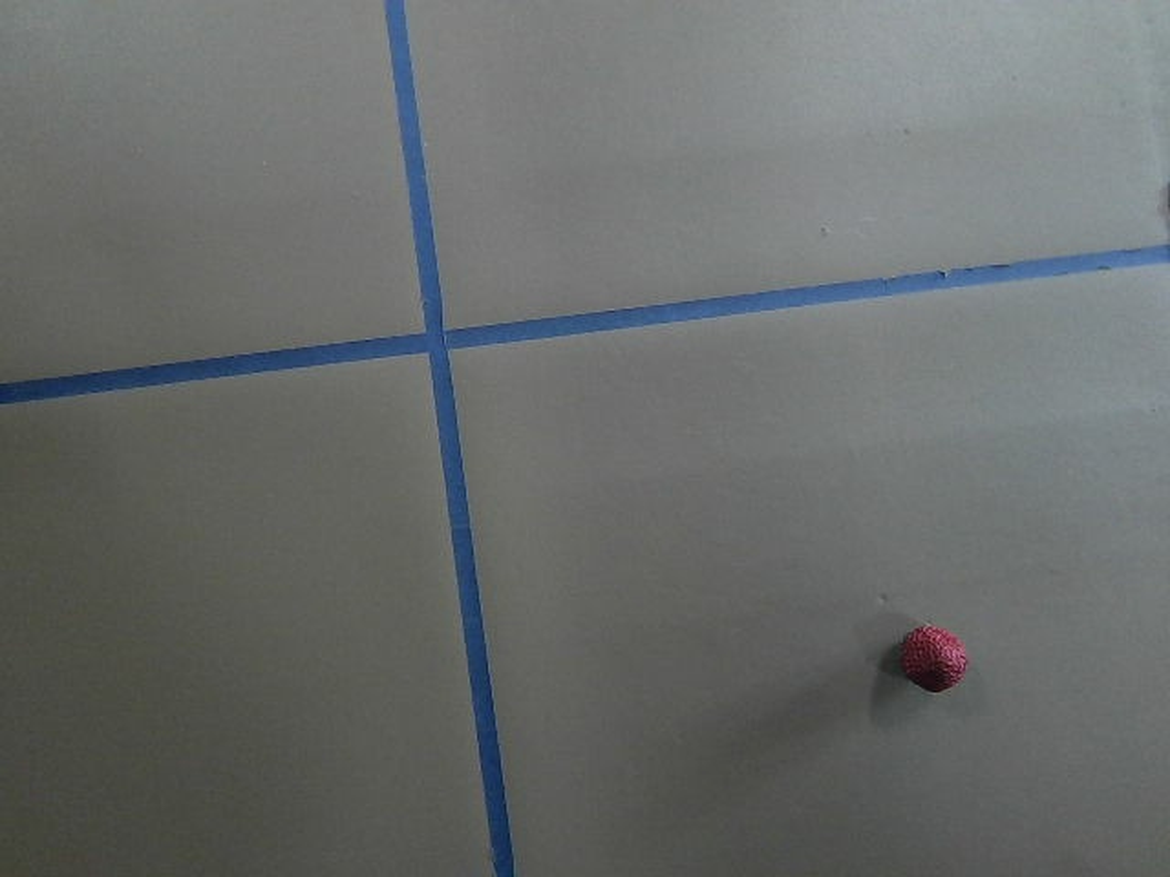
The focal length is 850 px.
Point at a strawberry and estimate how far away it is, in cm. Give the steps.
Position in the image: (933, 658)
Opposite edges: (910, 681), (955, 636)
Apparent span = √((955 − 910)² + (681 − 636)²) = 64 px
Actual span ≈ 3.0 cm
Depth = focal length × actual span / apparent span = 850 × 3.0 / 64 = 39.8 cm
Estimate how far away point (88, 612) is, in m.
0.404
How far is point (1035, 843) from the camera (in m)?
0.426
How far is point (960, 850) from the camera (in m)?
0.423
